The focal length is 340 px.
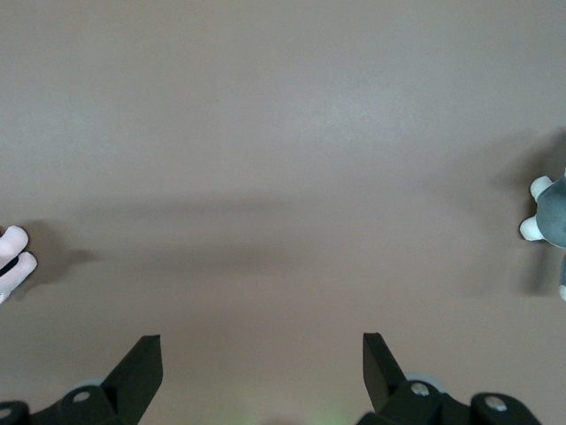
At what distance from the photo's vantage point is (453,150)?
575mm

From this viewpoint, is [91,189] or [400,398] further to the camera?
[91,189]

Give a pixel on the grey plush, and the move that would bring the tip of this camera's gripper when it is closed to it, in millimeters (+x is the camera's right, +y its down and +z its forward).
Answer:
(550, 222), offset (425, -46, 365)

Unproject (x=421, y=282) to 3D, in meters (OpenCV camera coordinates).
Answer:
(0.247, 0.124, 0.619)

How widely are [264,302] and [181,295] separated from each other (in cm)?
15.7

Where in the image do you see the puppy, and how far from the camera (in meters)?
(13, 252), 0.601 meters

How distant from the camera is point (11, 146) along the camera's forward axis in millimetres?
605

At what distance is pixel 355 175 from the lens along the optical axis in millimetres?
590

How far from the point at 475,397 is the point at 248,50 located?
1.885ft

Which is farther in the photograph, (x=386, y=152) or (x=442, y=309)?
(x=442, y=309)

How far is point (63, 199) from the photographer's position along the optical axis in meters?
0.620

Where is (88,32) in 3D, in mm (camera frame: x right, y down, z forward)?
(-328, -303, 566)

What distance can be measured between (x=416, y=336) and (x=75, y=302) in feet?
2.145

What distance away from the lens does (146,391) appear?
0.133 m

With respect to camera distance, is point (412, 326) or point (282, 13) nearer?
point (282, 13)

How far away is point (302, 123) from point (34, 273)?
1.898ft

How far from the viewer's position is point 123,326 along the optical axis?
66.0 cm

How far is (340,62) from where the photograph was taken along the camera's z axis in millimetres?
558

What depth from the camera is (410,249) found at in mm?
609
